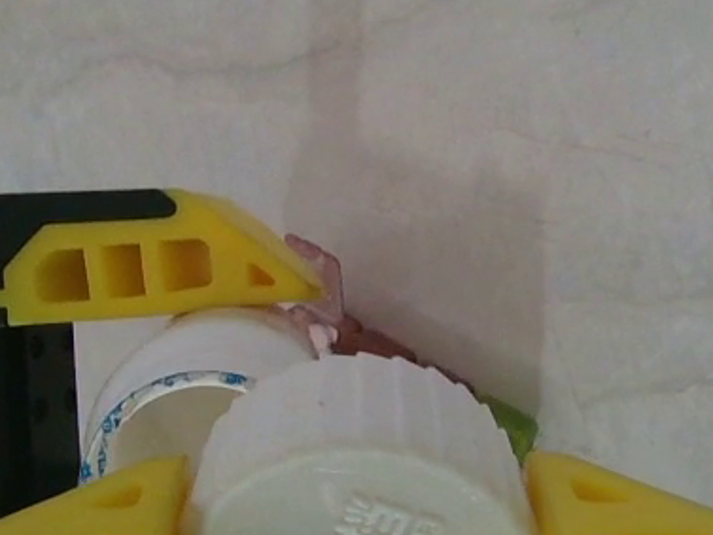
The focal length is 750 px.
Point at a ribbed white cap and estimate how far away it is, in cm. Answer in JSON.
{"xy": [360, 532], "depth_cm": 7.9}
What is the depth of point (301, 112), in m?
0.343
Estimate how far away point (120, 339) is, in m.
0.406
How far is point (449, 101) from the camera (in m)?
0.305
